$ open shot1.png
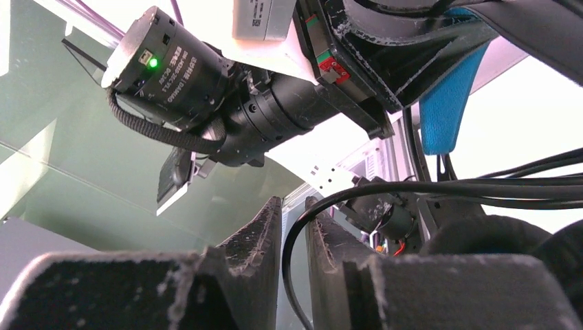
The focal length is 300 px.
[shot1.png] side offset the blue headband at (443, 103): 10.6 cm right
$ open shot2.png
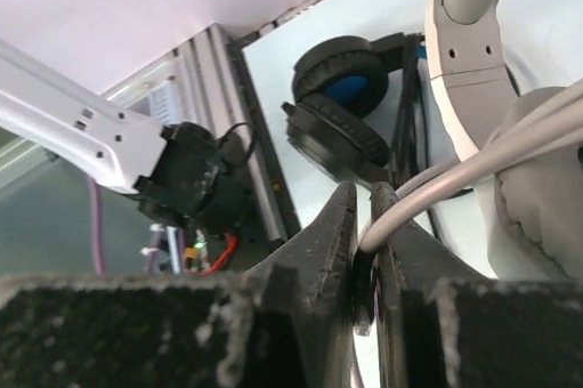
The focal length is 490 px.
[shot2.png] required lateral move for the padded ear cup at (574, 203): right
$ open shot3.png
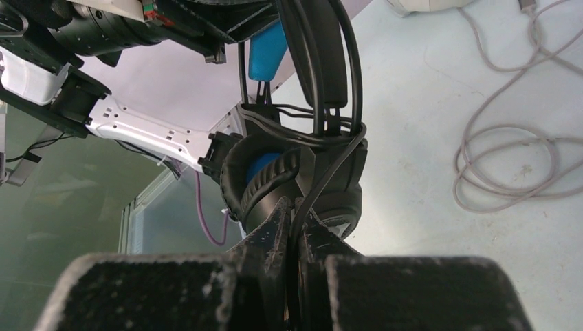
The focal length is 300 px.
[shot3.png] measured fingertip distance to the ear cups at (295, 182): 5.6 cm
